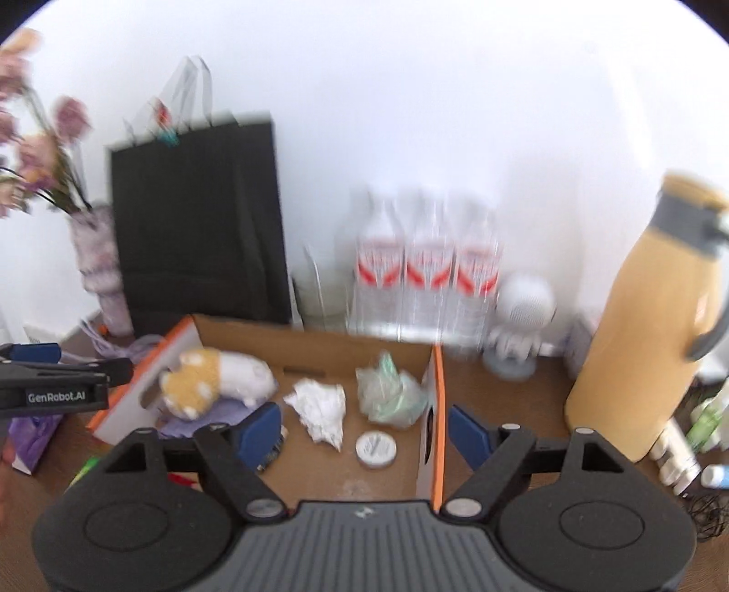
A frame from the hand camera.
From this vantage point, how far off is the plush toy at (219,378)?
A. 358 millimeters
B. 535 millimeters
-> A
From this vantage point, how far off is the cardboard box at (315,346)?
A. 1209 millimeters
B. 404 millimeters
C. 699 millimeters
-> B
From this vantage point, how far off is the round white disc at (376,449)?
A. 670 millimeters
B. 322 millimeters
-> B
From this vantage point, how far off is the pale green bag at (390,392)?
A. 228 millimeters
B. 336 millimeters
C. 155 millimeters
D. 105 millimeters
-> B
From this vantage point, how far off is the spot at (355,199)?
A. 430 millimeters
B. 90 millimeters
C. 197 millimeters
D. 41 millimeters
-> A
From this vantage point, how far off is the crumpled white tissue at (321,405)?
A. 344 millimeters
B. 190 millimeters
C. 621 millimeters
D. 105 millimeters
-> A
